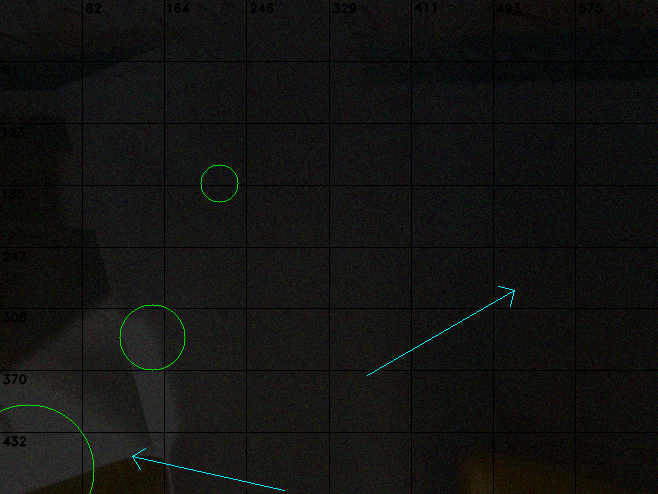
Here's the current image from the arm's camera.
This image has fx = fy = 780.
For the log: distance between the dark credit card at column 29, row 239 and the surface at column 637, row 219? 8.7 cm
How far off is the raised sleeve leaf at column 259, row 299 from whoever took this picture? 10.1 cm
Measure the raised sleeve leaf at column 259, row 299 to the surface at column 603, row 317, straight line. 4.1 cm
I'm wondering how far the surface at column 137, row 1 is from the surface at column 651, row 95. 7.0 cm
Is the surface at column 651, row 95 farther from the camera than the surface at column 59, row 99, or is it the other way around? the surface at column 59, row 99
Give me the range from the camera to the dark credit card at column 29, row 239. 12.0 cm
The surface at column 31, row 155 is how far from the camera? 11.6 cm
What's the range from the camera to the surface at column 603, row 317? 8.9 cm
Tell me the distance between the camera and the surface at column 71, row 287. 11.8 cm
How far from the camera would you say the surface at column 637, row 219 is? 8.5 cm
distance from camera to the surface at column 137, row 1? 11.0 cm
